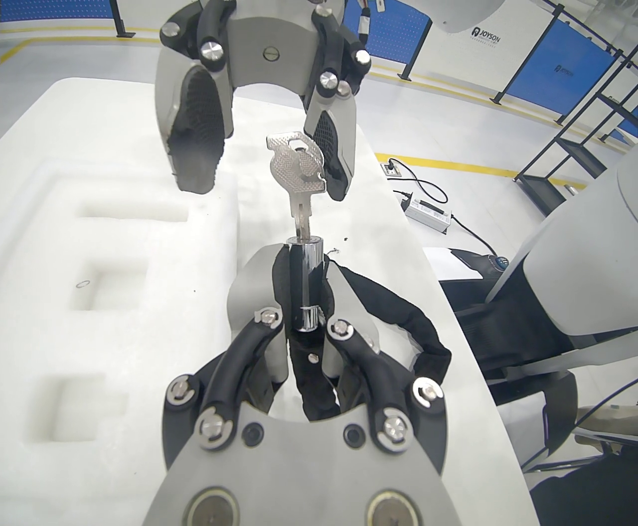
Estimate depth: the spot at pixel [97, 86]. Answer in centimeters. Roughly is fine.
Approx. 39 cm.
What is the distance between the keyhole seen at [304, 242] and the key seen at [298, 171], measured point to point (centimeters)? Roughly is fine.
Approx. 3 cm.
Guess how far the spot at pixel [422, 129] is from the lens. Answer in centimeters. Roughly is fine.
Approx. 207 cm.
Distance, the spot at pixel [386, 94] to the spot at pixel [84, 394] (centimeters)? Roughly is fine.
Approx. 301 cm.
